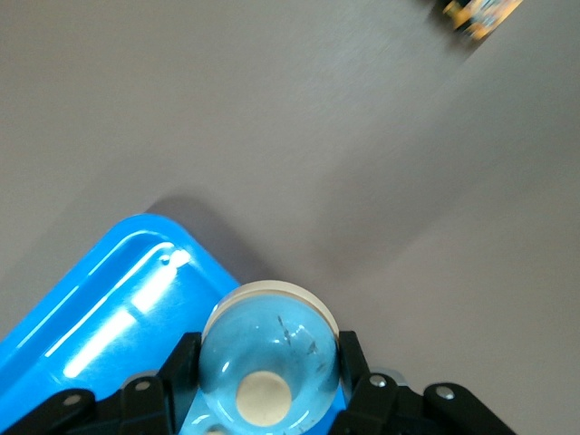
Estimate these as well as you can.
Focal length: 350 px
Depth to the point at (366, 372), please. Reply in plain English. The camera is separated from the point at (366, 372) by 119 mm.
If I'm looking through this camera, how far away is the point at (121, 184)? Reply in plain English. The range from the camera to the point at (121, 184) is 267 mm.
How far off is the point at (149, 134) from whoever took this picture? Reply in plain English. In camera coordinates, the point at (149, 134) has a depth of 262 mm.
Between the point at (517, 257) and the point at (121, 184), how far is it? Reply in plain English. Straight-line distance, the point at (121, 184) to the point at (517, 257): 308 mm.
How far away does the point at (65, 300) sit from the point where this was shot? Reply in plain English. The picture puts the point at (65, 300) at a depth of 243 mm.
